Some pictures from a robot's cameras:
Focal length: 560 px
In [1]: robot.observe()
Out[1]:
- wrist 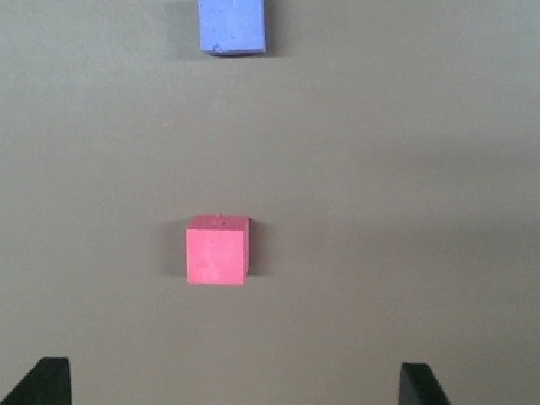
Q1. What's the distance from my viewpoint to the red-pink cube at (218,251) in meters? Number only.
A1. 0.578

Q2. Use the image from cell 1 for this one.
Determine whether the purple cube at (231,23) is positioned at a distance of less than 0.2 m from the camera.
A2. no

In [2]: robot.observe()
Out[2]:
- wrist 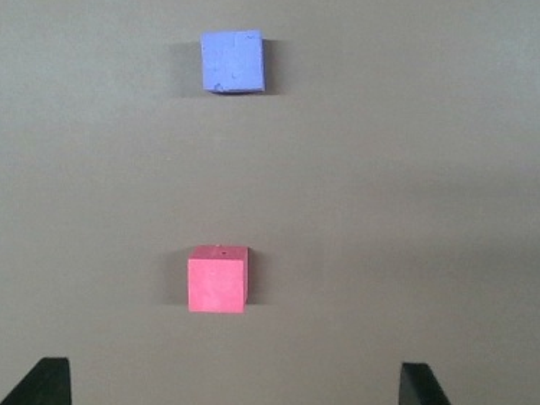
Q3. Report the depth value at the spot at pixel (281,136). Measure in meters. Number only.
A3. 0.635

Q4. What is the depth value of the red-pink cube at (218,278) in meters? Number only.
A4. 0.602

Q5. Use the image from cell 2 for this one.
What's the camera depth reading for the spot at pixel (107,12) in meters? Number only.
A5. 0.620

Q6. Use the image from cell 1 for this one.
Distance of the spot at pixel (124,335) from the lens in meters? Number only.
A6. 0.663

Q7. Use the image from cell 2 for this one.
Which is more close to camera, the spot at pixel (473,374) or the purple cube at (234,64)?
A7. purple cube at (234,64)

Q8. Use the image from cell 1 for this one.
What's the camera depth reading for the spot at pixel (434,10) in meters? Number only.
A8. 0.578

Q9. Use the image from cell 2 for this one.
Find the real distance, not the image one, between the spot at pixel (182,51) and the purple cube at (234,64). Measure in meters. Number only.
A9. 0.086

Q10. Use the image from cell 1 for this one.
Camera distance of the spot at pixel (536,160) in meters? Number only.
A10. 0.606

